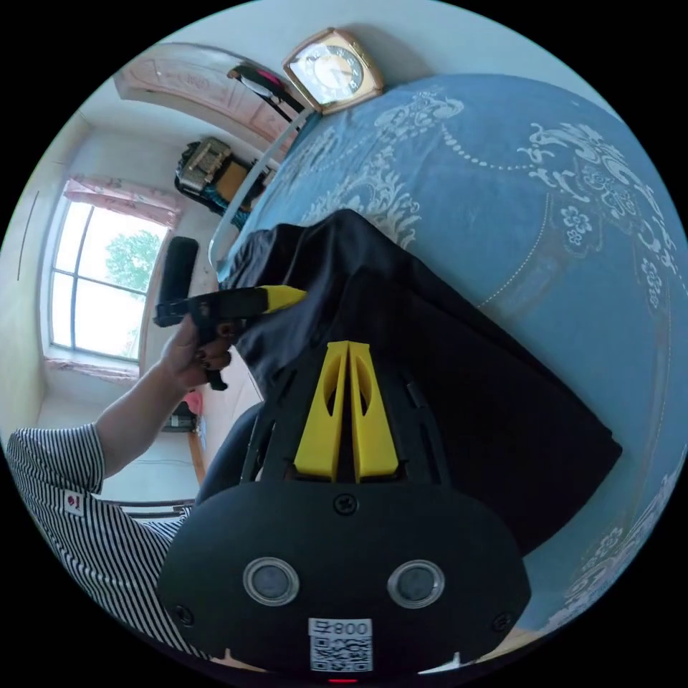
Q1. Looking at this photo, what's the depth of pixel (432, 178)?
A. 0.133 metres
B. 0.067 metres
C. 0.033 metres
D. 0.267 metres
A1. D

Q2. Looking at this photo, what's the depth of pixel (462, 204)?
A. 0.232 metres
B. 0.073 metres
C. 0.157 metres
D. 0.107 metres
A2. A

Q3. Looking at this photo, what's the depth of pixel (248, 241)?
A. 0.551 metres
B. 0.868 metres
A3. A

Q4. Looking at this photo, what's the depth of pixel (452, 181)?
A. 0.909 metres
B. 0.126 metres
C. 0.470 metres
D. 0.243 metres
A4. D

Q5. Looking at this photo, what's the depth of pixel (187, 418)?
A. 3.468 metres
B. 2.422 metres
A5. A

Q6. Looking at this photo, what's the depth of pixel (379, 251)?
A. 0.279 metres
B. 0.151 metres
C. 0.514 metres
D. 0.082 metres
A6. A

